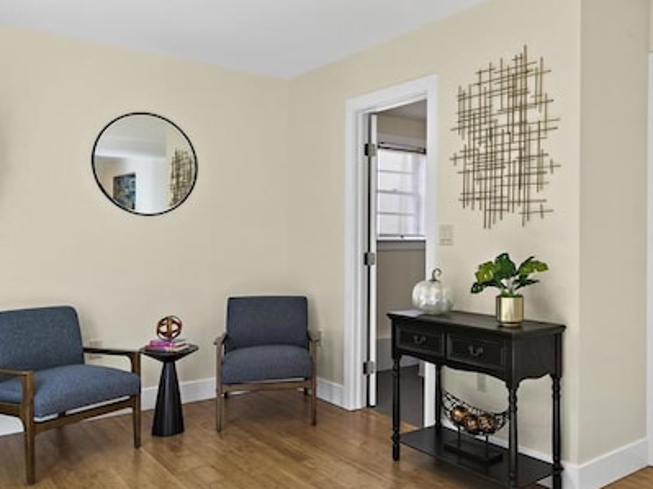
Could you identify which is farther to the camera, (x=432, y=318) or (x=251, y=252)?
(x=251, y=252)

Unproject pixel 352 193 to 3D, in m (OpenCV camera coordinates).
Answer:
(0.19, -0.35, 4.38)

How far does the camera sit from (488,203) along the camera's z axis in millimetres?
3268

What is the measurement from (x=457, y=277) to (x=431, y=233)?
0.34 meters

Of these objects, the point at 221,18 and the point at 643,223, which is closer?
the point at 643,223

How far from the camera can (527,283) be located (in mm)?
2833

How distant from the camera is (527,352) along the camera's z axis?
2.67 meters

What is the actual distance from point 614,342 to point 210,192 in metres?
3.05

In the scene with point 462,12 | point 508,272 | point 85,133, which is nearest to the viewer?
point 508,272

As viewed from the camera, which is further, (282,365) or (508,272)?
(282,365)

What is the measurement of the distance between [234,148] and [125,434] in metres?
2.19

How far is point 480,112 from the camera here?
3.35 meters

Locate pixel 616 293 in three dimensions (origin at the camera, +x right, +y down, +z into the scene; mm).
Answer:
(1447, 244, 2973)

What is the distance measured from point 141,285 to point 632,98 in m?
3.34

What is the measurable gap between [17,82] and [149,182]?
96 centimetres

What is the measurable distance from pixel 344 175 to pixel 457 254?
4.23 ft

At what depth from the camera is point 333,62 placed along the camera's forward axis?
15.0 ft

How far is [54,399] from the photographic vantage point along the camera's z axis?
3.26 m

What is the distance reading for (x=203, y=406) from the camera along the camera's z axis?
14.9 ft

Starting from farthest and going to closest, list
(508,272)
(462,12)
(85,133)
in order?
(85,133)
(462,12)
(508,272)

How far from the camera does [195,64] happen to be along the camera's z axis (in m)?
4.72

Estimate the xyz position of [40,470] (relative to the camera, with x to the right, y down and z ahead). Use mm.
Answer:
(-1481, 1182, 3361)

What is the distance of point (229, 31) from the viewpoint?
13.2 ft
